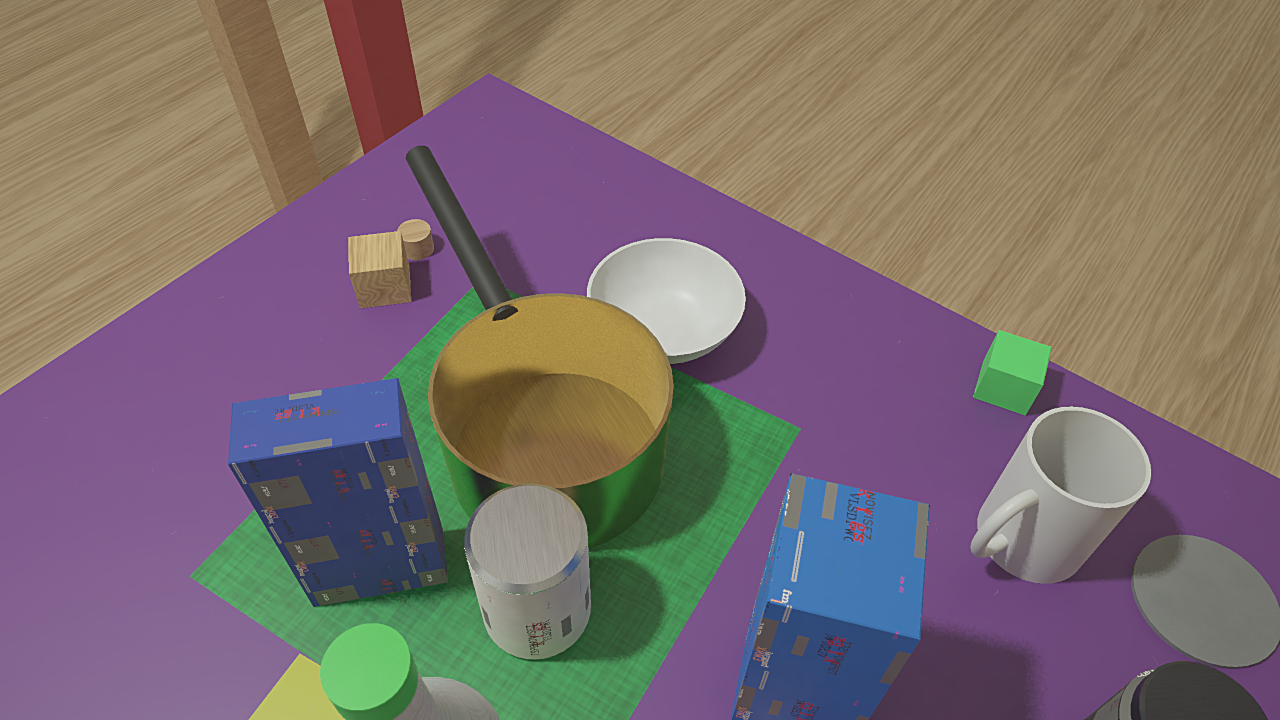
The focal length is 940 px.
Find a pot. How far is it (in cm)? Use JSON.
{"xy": [546, 389], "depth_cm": 76.2}
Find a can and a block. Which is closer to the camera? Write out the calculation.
Can: at (530, 569), depth ≈ 54.8 cm
Block: at (1012, 372), depth ≈ 73.5 cm
Compare the depths: 54.8 < 73.5
Closer to the camera: can
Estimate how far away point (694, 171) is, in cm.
221.5
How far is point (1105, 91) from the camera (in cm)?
244.9
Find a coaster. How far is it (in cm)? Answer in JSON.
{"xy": [1206, 601], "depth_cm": 65.9}
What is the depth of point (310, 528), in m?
0.569
